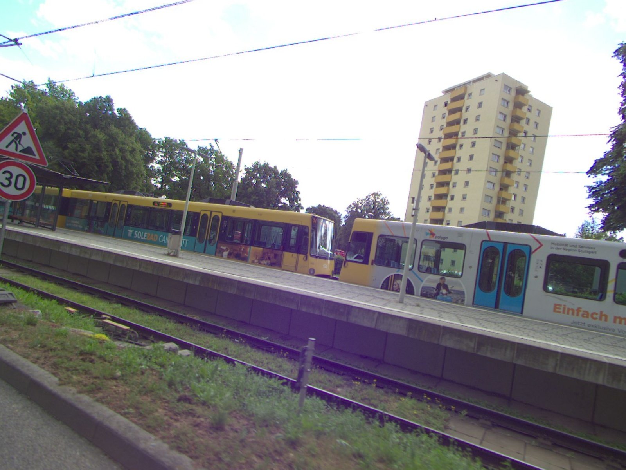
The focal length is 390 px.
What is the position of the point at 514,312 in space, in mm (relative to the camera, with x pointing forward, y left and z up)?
(11675, -6187, -2281)

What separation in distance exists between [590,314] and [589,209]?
9.08 metres

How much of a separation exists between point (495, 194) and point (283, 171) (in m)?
44.1

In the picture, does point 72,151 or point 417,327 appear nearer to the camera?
point 417,327

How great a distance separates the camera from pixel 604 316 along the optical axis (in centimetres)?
1047

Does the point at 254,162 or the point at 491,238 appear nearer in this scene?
the point at 491,238

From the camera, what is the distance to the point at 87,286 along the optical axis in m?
11.0

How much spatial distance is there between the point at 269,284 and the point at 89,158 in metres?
37.8

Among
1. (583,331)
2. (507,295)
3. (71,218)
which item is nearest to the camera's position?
(583,331)

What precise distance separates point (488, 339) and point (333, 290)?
511cm

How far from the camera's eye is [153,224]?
23.4 m

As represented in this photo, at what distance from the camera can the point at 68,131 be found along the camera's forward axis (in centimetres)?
4089

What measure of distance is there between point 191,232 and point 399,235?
421 inches

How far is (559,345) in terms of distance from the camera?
257 inches

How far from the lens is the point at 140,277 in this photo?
39.4 feet

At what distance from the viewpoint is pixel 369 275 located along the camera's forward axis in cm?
1445

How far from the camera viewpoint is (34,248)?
15207 mm

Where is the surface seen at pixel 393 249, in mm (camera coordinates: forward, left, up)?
(16699, -3478, -625)

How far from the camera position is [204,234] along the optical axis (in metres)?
20.1

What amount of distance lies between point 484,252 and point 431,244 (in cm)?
351

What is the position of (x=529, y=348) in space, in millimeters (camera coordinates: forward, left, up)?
(6039, -3458, -1740)

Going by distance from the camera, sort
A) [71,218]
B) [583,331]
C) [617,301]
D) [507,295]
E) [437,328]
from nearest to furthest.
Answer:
[437,328]
[583,331]
[617,301]
[507,295]
[71,218]
